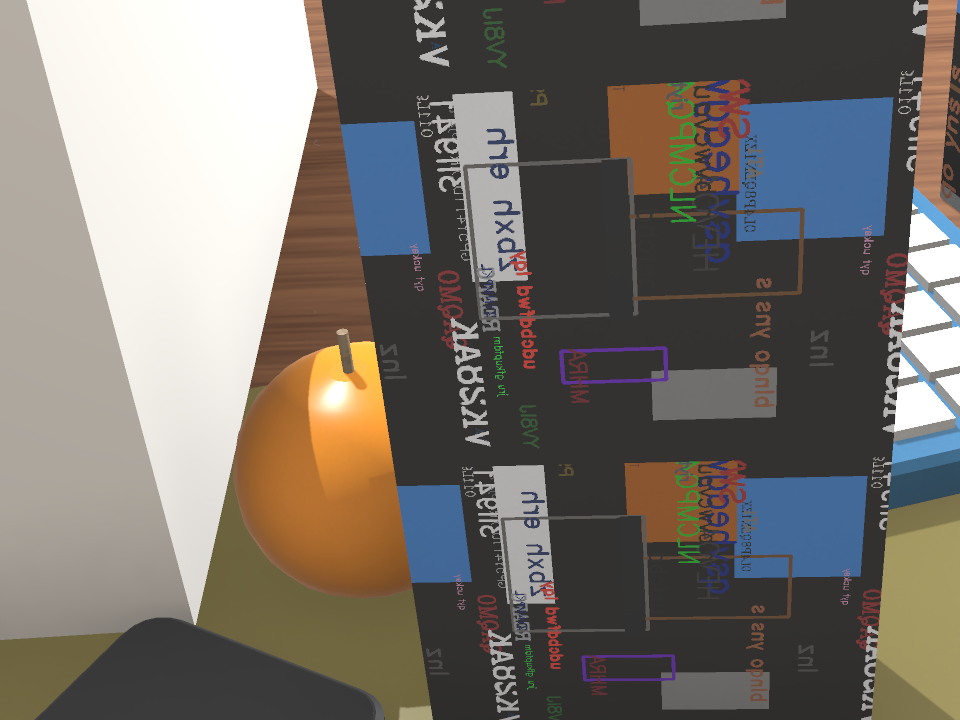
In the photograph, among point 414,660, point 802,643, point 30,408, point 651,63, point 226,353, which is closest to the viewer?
point 651,63

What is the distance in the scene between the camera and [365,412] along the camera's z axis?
0.32 metres

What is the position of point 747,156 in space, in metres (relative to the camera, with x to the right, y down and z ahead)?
(0.040, -0.030, 0.225)

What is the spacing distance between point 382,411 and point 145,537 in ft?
0.20

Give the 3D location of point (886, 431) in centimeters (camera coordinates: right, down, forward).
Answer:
(6.7, 1.2, 25.1)

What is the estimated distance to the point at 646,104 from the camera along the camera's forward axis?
221mm

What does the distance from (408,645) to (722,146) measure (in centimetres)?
15.7

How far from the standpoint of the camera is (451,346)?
0.25 m

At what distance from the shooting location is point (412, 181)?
9.12 inches

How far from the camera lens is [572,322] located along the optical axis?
0.24 m

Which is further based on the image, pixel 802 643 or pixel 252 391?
pixel 252 391

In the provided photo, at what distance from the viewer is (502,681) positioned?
0.957 ft

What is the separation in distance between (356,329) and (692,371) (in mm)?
213

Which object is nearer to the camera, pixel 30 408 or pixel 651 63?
pixel 651 63

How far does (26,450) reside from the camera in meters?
0.32

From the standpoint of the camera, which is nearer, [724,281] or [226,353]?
[724,281]

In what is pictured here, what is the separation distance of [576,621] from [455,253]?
0.266 feet

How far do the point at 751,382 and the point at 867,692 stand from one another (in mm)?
76

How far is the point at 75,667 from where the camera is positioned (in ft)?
1.12

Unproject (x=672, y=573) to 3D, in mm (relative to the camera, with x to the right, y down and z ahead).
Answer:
(35, 38, 273)

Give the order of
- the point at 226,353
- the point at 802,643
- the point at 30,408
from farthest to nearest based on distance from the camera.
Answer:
the point at 226,353, the point at 30,408, the point at 802,643

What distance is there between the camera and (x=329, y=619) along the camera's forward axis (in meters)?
0.35

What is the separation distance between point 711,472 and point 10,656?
0.18 m
